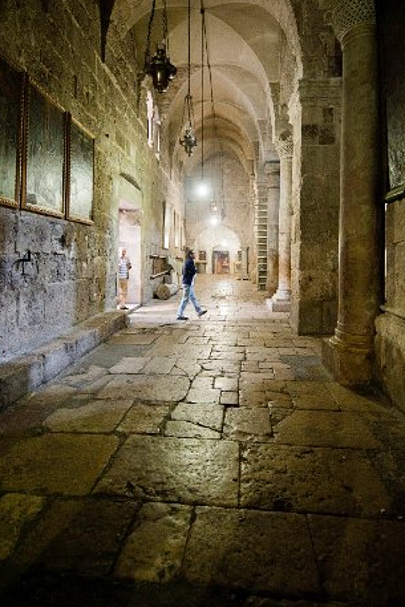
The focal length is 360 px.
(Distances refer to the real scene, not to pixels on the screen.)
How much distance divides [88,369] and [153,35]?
26.6 feet

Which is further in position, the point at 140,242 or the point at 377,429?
the point at 140,242

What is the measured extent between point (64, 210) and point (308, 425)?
12.4 ft

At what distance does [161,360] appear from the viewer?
4441 mm

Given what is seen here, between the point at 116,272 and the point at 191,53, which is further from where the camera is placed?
the point at 191,53

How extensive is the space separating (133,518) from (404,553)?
1196 millimetres

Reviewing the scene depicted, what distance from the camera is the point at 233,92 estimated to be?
12584 mm

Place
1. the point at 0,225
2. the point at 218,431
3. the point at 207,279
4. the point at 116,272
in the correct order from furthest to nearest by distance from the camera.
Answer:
the point at 207,279, the point at 116,272, the point at 0,225, the point at 218,431

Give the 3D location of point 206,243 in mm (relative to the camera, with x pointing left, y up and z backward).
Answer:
(-309, 4722, -27397)

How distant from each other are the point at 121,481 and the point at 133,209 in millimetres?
7355

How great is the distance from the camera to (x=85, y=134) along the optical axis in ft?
16.6

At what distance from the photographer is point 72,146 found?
4628 mm

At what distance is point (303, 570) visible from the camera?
1534 mm

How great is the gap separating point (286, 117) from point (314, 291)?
4635 millimetres

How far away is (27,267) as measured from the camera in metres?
3.84

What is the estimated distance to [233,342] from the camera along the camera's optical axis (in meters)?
5.43

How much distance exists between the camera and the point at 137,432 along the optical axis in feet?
8.70

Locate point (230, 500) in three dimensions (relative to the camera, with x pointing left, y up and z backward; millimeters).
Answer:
(-144, -996, -1952)

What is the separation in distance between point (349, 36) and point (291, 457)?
3.91 m

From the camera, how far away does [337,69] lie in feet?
18.0

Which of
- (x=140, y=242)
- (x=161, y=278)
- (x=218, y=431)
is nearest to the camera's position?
(x=218, y=431)

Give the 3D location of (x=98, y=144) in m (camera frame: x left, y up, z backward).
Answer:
(1.73, 2.67, -5.73)

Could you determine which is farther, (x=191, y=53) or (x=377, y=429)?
(x=191, y=53)
